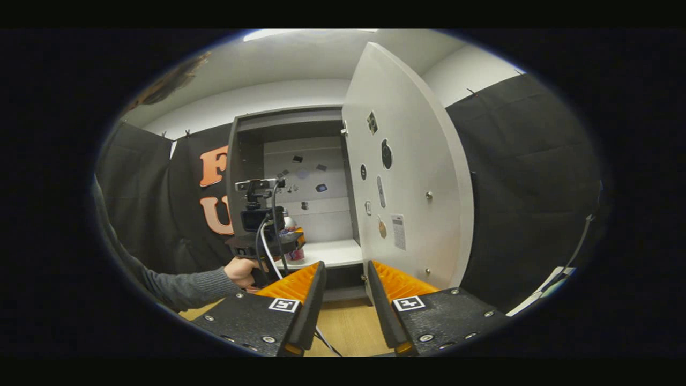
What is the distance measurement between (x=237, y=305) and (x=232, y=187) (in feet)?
1.795

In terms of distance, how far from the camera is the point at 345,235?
3.137ft

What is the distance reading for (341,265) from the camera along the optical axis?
1.933 ft

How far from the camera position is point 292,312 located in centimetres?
7.1

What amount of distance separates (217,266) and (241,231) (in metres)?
0.542

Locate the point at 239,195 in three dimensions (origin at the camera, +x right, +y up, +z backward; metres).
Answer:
(-0.372, 0.007, -0.531)

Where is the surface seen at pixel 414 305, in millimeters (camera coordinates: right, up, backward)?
(39, -69, -72)

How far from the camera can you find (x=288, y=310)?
0.238ft

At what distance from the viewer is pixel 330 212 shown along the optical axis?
0.940 metres

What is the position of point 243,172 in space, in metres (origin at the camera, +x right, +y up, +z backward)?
(-0.400, 0.112, -0.587)

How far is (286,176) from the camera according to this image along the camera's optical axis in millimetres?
872

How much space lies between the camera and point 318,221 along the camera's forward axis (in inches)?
36.43

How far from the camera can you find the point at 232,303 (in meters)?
0.068

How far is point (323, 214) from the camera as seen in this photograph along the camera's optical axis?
933 millimetres
